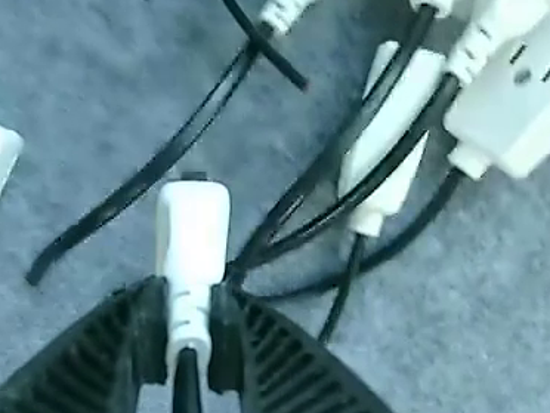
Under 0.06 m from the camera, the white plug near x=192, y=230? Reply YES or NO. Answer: NO
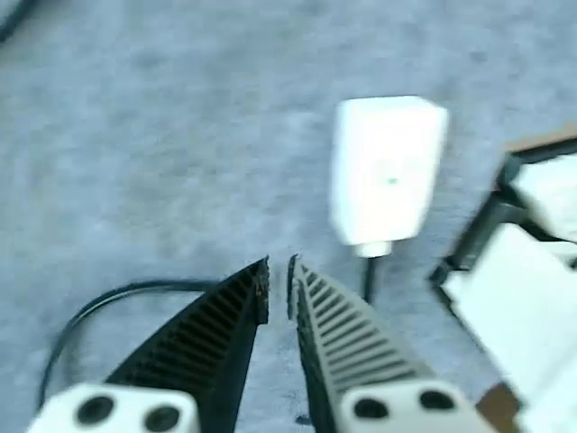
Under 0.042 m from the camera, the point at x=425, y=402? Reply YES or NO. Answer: NO
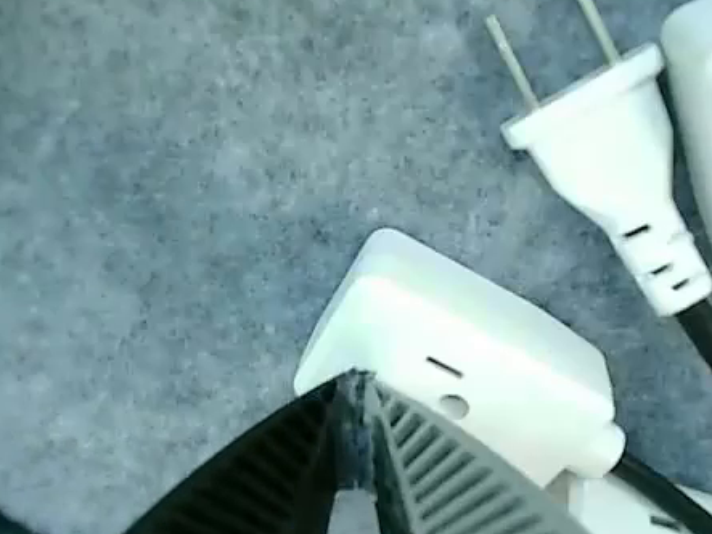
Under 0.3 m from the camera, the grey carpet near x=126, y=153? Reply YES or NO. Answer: YES
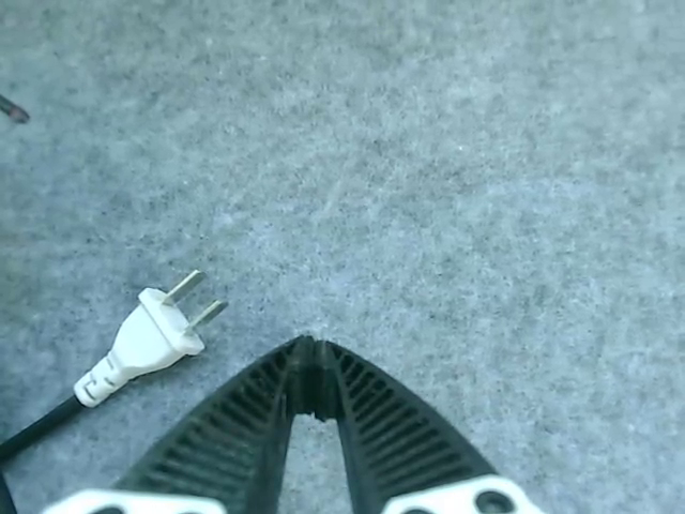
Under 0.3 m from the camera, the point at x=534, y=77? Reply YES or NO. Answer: YES
